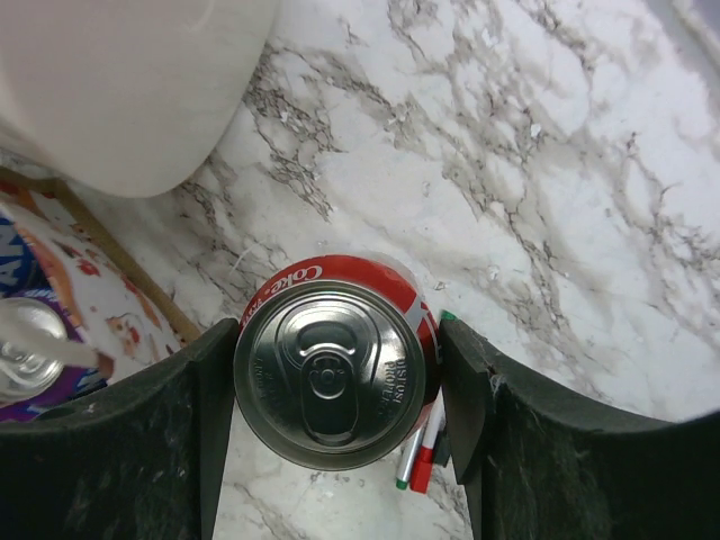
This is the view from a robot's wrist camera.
Could a parallel gripper set to 30 millimeters close around the beverage can at (339, 354)? No.
From this vantage point, how far off is the beverage can at (339, 354), in mm? No need to be exact. Approx. 121 millimeters.
